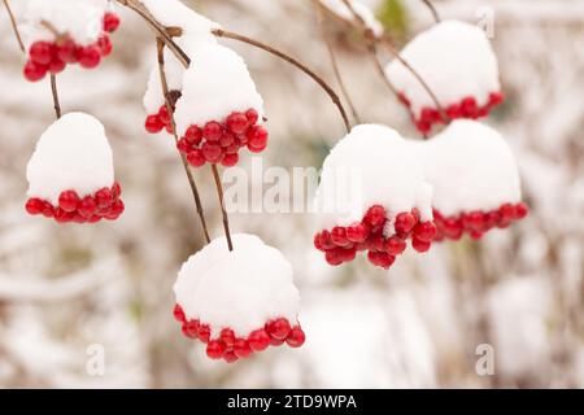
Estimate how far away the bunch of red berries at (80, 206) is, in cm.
71.4
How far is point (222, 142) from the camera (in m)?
0.68
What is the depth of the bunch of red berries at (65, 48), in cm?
64.3
